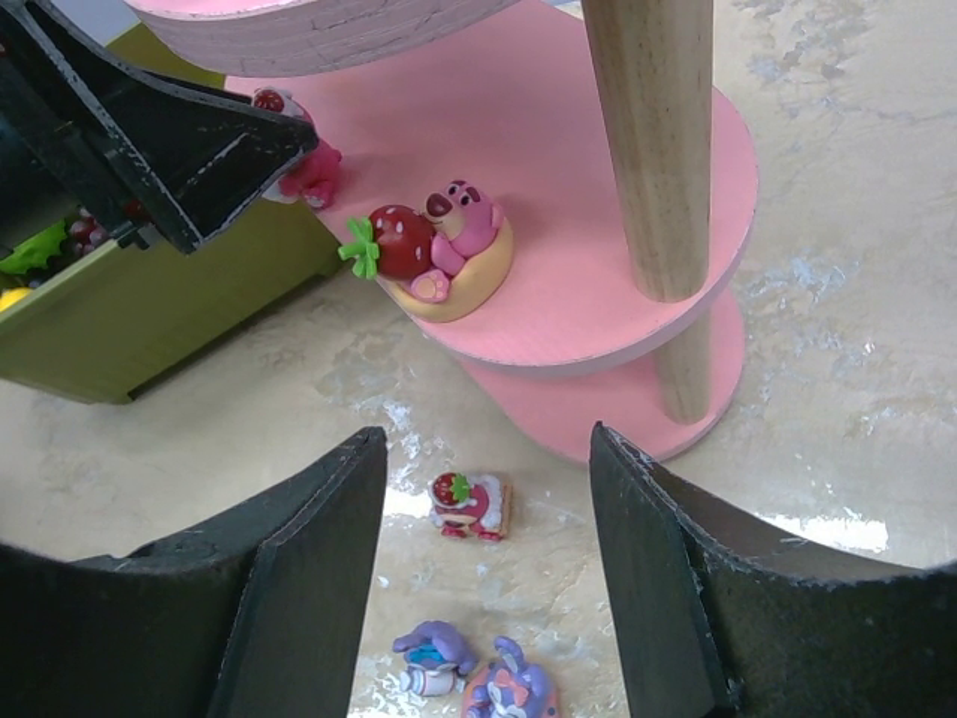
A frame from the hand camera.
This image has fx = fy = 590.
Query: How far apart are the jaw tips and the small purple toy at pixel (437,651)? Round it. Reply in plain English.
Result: Distance from the fingertips to the small purple toy at pixel (437,651): 25 centimetres.
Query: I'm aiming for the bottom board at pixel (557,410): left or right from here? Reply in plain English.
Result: To grasp the bottom board at pixel (557,410), the jaws have to slide right.
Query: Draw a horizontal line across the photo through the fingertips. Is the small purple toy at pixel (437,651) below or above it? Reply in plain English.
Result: In the photo, the small purple toy at pixel (437,651) is below the fingertips.
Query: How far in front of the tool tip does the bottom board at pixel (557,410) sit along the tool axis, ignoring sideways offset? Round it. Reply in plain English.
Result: The forward offset of the bottom board at pixel (557,410) from the gripper's fingertips along the tool axis is 16 centimetres.
